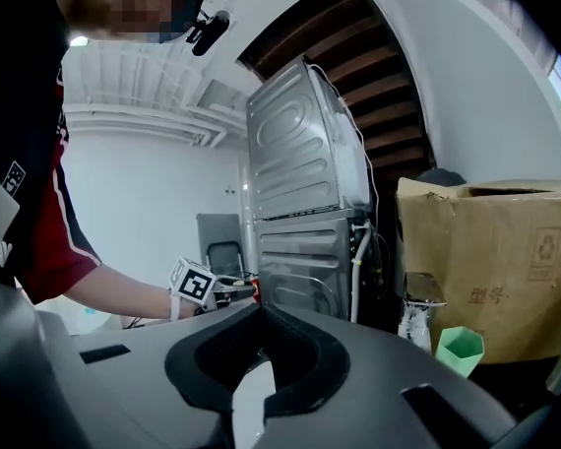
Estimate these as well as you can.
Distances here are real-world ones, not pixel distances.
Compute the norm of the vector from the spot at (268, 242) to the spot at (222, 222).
1351 mm
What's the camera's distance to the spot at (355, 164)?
529 mm
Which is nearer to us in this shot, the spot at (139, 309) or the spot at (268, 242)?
The spot at (139, 309)
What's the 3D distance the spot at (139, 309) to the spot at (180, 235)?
1680 mm
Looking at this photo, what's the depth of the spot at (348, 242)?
490 mm
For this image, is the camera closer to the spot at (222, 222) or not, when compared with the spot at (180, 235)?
No
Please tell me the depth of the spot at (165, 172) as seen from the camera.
1531 mm
